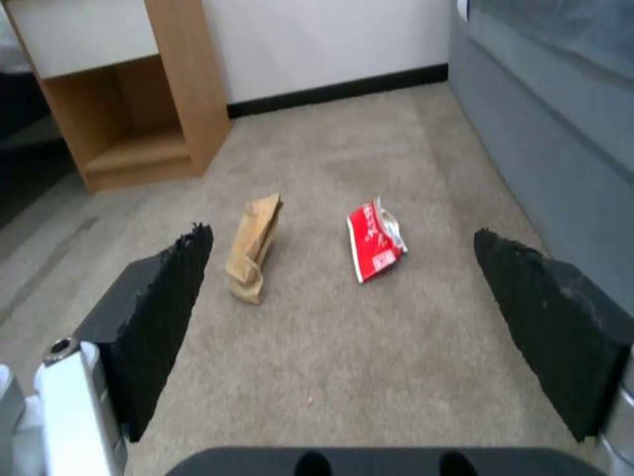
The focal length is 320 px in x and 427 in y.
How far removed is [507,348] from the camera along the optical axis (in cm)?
44.7

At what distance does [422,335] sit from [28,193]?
1416mm

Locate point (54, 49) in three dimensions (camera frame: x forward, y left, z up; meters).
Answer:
(0.860, 0.709, 0.387)

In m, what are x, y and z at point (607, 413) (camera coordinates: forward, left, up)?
(0.073, -0.066, -0.029)

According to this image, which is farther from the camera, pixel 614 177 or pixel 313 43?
pixel 313 43

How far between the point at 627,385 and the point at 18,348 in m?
0.859

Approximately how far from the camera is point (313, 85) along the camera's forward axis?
125.8cm

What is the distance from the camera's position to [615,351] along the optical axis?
6.9 cm

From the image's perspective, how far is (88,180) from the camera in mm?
1053

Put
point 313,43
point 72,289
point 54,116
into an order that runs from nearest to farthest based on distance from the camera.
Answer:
1. point 72,289
2. point 54,116
3. point 313,43

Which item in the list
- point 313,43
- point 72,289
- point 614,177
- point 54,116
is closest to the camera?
point 614,177

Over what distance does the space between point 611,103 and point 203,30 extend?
3.656 ft

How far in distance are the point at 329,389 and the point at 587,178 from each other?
1.308 ft

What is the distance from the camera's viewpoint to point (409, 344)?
0.479 meters

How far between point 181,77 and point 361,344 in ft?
2.660

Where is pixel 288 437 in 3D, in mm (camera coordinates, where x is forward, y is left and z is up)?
(417, 37, -192)

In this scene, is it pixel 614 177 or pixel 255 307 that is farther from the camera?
pixel 255 307

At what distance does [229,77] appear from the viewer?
4.130 feet

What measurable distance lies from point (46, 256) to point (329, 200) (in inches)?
29.57

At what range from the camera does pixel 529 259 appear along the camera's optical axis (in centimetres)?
9.4

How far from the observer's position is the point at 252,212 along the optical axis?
0.650 metres

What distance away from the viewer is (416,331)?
49.1cm

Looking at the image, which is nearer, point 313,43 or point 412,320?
point 412,320
